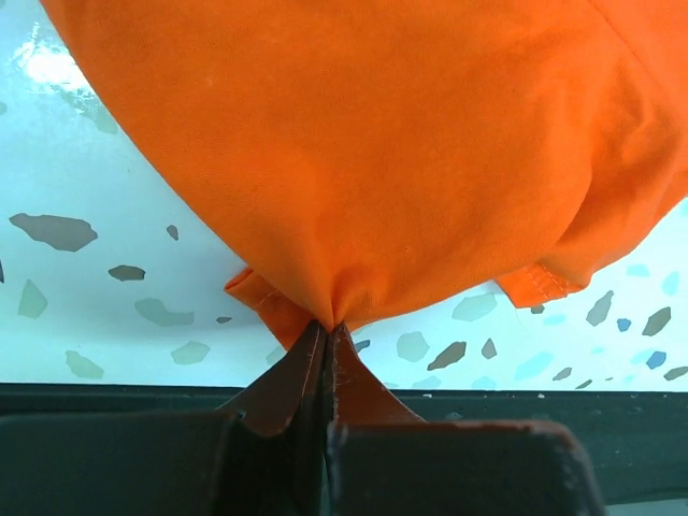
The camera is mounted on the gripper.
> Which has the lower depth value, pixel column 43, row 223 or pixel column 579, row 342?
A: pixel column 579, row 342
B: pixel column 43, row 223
B: pixel column 43, row 223
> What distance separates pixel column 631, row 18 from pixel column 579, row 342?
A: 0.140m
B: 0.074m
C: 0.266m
A: 0.140m
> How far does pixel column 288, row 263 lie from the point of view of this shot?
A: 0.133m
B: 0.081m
A: 0.133m
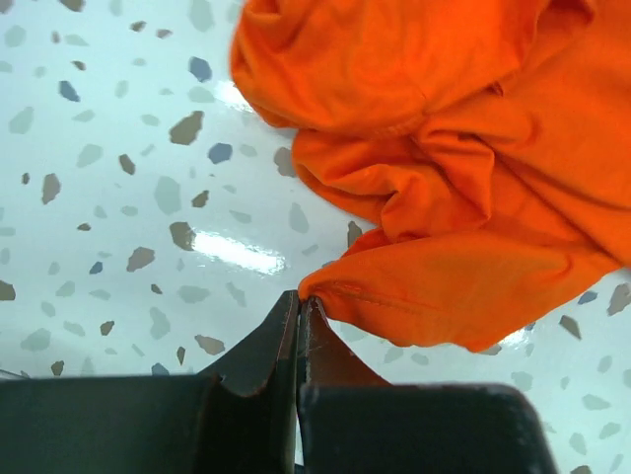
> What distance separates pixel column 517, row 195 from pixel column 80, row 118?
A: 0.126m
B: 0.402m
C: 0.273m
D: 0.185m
C: 0.273m
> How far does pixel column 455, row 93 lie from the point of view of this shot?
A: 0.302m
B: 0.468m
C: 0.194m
C: 0.194m
